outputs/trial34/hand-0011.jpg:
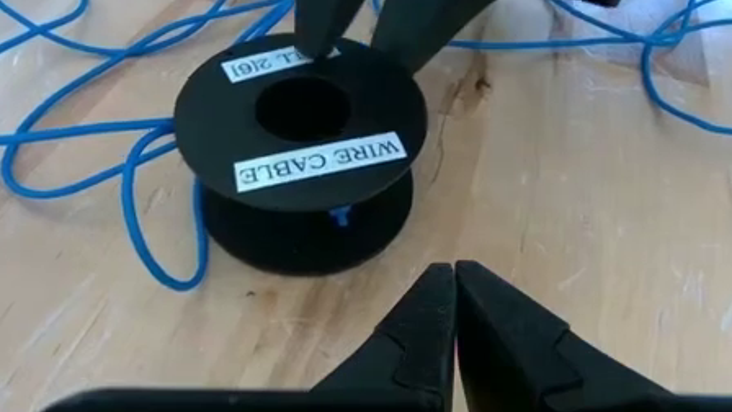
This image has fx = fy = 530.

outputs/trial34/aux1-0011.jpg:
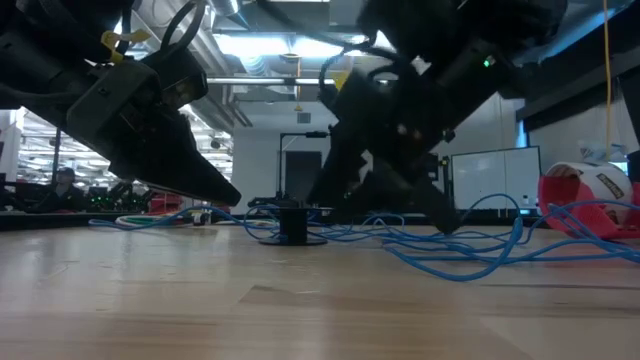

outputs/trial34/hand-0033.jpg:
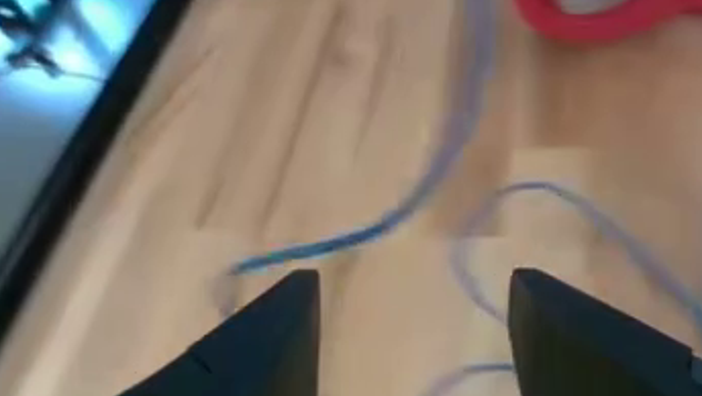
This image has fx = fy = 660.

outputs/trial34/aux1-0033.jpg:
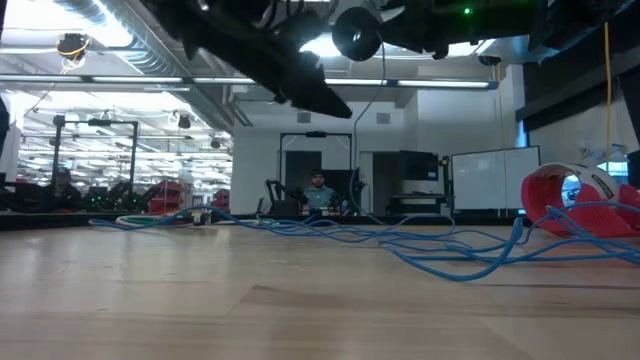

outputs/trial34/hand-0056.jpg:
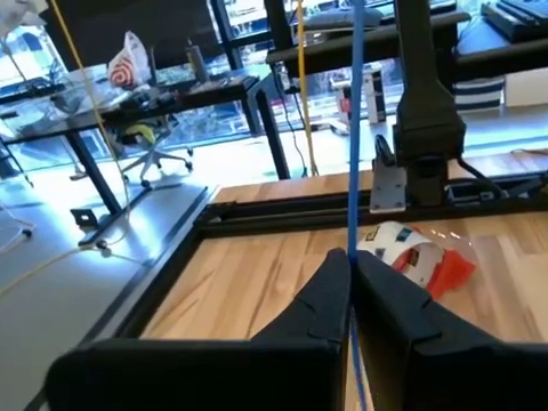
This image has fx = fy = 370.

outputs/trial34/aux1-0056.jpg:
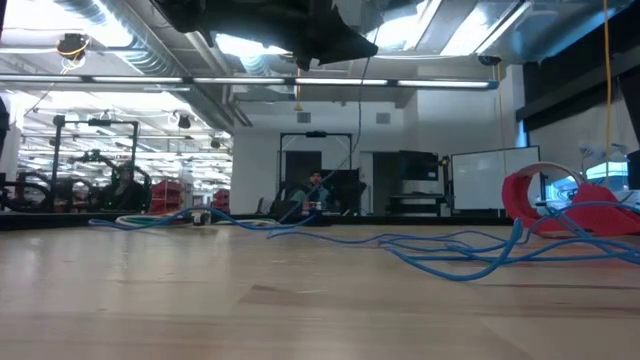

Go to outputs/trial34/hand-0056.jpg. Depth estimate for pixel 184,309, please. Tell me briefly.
In camera coordinates, pixel 184,309 has a depth of 48.1 centimetres.
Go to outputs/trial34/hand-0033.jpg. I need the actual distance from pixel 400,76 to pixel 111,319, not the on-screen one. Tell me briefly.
The distance from pixel 400,76 to pixel 111,319 is 21.7 centimetres.
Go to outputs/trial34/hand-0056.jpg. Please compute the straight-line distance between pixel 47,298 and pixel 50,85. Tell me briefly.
From pixel 47,298 to pixel 50,85 it is 139.8 centimetres.
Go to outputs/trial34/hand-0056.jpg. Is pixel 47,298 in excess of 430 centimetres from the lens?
nope
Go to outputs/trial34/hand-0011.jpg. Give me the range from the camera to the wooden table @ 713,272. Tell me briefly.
Relative to the camera, the wooden table @ 713,272 sits at a depth of 16.0 centimetres.
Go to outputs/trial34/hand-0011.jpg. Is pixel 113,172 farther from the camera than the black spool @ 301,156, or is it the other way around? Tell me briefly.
Between pixel 113,172 and the black spool @ 301,156, the more distant from the lens is pixel 113,172.
